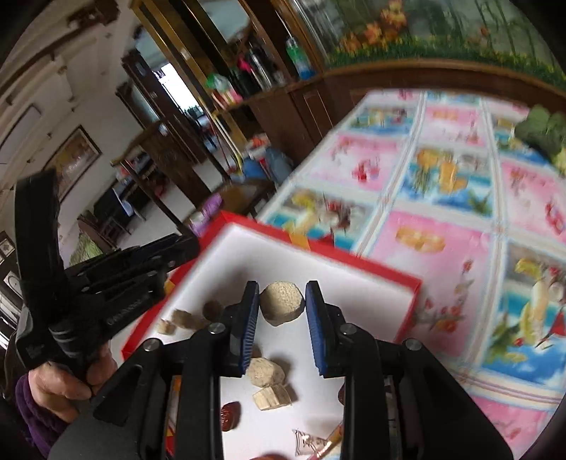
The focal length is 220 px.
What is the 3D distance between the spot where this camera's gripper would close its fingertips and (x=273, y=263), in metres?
0.111

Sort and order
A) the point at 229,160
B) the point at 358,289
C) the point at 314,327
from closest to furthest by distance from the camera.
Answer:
the point at 314,327 → the point at 358,289 → the point at 229,160

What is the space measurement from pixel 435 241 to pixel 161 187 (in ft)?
13.508

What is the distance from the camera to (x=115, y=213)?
302.7cm

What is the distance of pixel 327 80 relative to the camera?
107.7 centimetres

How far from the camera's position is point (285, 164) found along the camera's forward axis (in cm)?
161.5

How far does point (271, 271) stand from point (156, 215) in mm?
3354

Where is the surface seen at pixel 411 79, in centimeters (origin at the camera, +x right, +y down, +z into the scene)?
(67.0, -78.4, 75.2)

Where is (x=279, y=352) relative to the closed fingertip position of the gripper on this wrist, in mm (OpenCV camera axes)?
(-2, 70, 43)

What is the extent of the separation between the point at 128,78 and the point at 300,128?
13.766ft

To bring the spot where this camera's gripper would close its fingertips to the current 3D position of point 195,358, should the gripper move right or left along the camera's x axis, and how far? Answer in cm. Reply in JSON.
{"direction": "left", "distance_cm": 3.0}

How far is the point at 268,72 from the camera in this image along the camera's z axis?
53.36 inches

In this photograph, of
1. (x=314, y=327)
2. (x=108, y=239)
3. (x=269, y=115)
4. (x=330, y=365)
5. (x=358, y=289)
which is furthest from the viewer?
(x=108, y=239)

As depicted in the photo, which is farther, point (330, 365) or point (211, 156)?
point (211, 156)

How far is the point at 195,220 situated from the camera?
1.848 feet

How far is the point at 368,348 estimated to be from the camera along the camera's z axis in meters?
0.068

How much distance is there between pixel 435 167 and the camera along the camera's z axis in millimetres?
229

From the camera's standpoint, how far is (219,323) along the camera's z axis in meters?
0.083

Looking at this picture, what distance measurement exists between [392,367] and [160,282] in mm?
131

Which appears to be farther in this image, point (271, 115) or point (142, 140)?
point (271, 115)

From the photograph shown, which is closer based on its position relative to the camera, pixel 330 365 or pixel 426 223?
pixel 330 365

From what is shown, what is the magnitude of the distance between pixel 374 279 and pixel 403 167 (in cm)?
17.7

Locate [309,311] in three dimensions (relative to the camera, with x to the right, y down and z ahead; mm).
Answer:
(15, 40, 107)

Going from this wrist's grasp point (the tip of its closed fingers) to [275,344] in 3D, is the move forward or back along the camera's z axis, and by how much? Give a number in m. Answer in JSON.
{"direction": "forward", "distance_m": 0.050}

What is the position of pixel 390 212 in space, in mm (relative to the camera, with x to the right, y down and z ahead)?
(125, -23, 224)

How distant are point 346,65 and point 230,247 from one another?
128.3cm

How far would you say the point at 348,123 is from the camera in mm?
385
